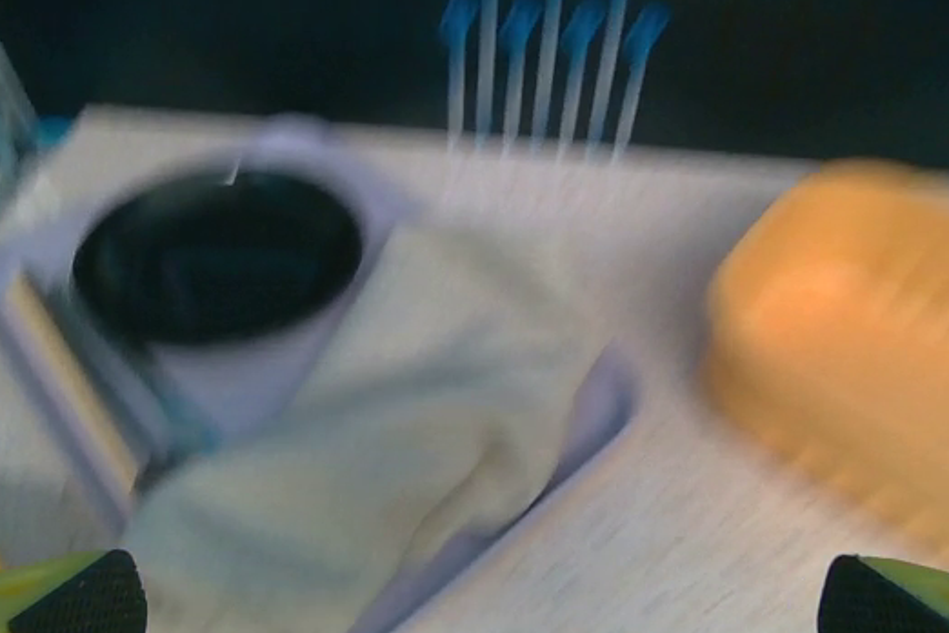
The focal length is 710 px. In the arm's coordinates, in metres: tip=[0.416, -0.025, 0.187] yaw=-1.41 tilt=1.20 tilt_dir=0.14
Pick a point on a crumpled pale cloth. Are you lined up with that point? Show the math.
Crumpled pale cloth: at (399, 422)
Where the gripper would land if it went straight down: below the picture
Gap right in the picture ≈ -0.025 m
Gap up in the picture ≈ 0.114 m
Picture right, in the arm's axes = (cos(yaw), sin(yaw)) = (cos(-1.41), sin(-1.41)) = (0.160, -0.987)
Picture up, in the arm's axes = (-sin(yaw), cos(yaw)) = (0.987, 0.160)
Move = gap right × picture right + gap up × picture up = -0.025 × (0.160, -0.987) + 0.114 × (0.987, 0.160) = (0.109, 0.043) m
New position = tip + move = (0.416, -0.025) + (0.109, 0.043) = (0.525, 0.018) m
Distance to move = √(0.109² + 0.043²) = 0.117 m
Lined up (within 0.02 m)? 0.117 ≥ 0.02, so no
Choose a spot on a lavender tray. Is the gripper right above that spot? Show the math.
Lavender tray: at (257, 382)
Where the gripper would land if it went straight down: below the picture
Gap right in the picture ≈ -0.098 m
Gap up in the picture ≈ 0.167 m
Picture right, in the arm's axes = (cos(yaw), sin(yaw)) = (cos(-1.41), sin(-1.41)) = (0.160, -0.987)
Picture up, in the arm's axes = (-sin(yaw), cos(yaw)) = (0.987, 0.160)
Move = gap right × picture right + gap up × picture up = -0.098 × (0.160, -0.987) + 0.167 × (0.987, 0.160) = (0.149, 0.123) m
New position = tip + move = (0.416, -0.025) + (0.149, 0.123) = (0.565, 0.098) m
Distance to move = √(0.149² + 0.123²) = 0.193 m
Lined up (within 0.02 m)? 0.193 ≥ 0.02, so no
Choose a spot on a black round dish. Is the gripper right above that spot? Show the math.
Black round dish: at (219, 255)
Where the gripper would land if it went straight down: below the picture
Gap right in the picture ≈ -0.132 m
Gap up in the picture ≈ 0.242 m
Picture right, in the arm's axes = (cos(yaw), sin(yaw)) = (cos(-1.41), sin(-1.41)) = (0.160, -0.987)
Picture up, in the arm's axes = (-sin(yaw), cos(yaw)) = (0.987, 0.160)
Move = gap right × picture right + gap up × picture up = -0.132 × (0.160, -0.987) + 0.242 × (0.987, 0.160) = (0.218, 0.169) m
New position = tip + move = (0.416, -0.025) + (0.218, 0.169) = (0.634, 0.144) m
Distance to move = √(0.218² + 0.169²) = 0.276 m
Lined up (within 0.02 m)? 0.276 ≥ 0.02, so no
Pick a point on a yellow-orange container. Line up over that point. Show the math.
Yellow-orange container: at (880, 368)
Where the gripper would land if it went straight down: below the picture
Gap right in the picture ≈ 0.206 m
Gap up in the picture ≈ 0.184 m
Picture right, in the arm's axes = (cos(yaw), sin(yaw)) = (cos(-1.41), sin(-1.41)) = (0.160, -0.987)
Picture up, in the arm's axes = (-sin(yaw), cos(yaw)) = (0.987, 0.160)
Move = gap right × picture right + gap up × picture up = 0.206 × (0.160, -0.987) + 0.184 × (0.987, 0.160) = (0.215, -0.174) m
New position = tip + move = (0.416, -0.025) + (0.215, -0.174) = (0.631, -0.199) m
Distance to move = √(0.215² + (-0.174)²) = 0.277 m
Already lined up (within 0.02 m)? 0.277 ≥ 0.02, so no
